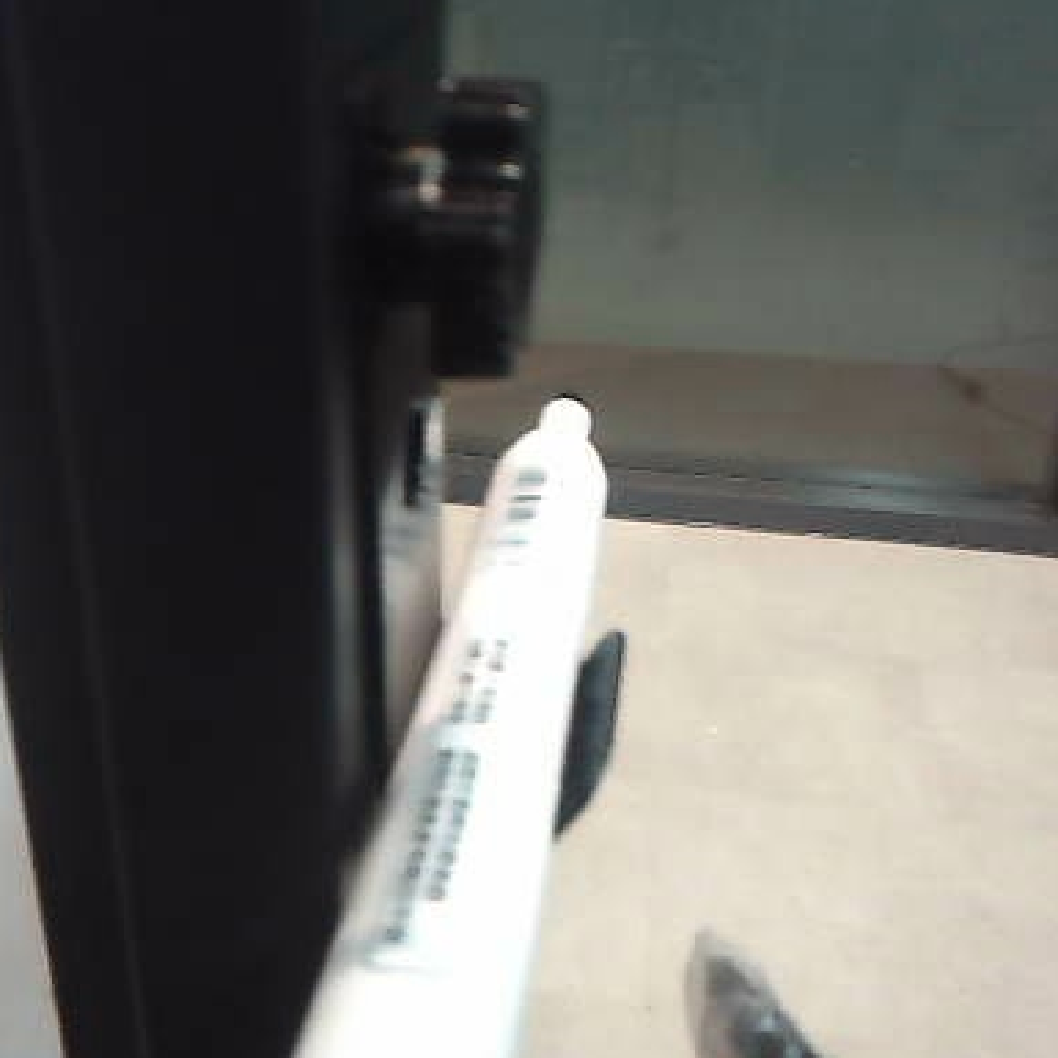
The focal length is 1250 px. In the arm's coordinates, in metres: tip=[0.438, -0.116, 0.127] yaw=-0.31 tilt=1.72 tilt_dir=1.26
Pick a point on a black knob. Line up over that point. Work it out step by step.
Black knob: at (454, 199)
Going straight down, the gripper lands at: (308, 982)
Offset right in the picture ≈ 0.009 m
Offset up in the picture ≈ 0.011 m
Picture right, in the arm's axes = (cos(yaw), sin(yaw)) = (cos(-0.31), sin(-0.31)) = (0.952, -0.305)
Picture up, in the arm's axes = (-sin(yaw), cos(yaw)) = (0.305, 0.952)
Move = offset right × picture right + offset up × picture up = 0.009 × (0.952, -0.305) + 0.011 × (0.305, 0.952) = (0.012, 0.008) m
New position = tip + move = (0.438, -0.116) + (0.012, 0.008) = (0.450, -0.108) m
Length of the move = √(0.012² + 0.008²) = 0.014 m
Lined up before the move (within 0.02 m)? 0.014 < 0.02, so yes
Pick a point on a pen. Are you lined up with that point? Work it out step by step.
Pen: at (465, 773)
Going straight down, the gripper lands at: (308, 982)
Offset right in the picture ≈ 0.012 m
Offset up in the picture ≈ 0.012 m
Picture right, in the arm's axes = (cos(yaw), sin(yaw)) = (cos(-0.31), sin(-0.31)) = (0.952, -0.305)
Picture up, in the arm's axes = (-sin(yaw), cos(yaw)) = (0.305, 0.952)
Move = offset right × picture right + offset up × picture up = 0.012 × (0.952, -0.305) + 0.012 × (0.305, 0.952) = (0.015, 0.008) m
New position = tip + move = (0.438, -0.116) + (0.015, 0.008) = (0.453, -0.108) m
Length of the move = √(0.015² + 0.008²) = 0.017 m
Lined up (within 0.02 m)? 0.017 < 0.02, so yes
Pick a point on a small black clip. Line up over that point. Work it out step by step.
Small black clip: at (586, 735)
Going straight down, the gripper lands at: (308, 982)
Offset right in the picture ≈ 0.023 m
Offset up in the picture ≈ 0.025 m
Picture right, in the arm's axes = (cos(yaw), sin(yaw)) = (cos(-0.31), sin(-0.31)) = (0.952, -0.305)
Picture up, in the arm's axes = (-sin(yaw), cos(yaw)) = (0.305, 0.952)
Move = offset right × picture right + offset up × picture up = 0.023 × (0.952, -0.305) + 0.025 × (0.305, 0.952) = (0.030, 0.017) m
New position = tip + move = (0.438, -0.116) + (0.030, 0.017) = (0.468, -0.099) m
Length of the move = √(0.030² + 0.017²) = 0.034 m
Lined up before the move (within 0.02 m)? 0.034 ≥ 0.02, so no
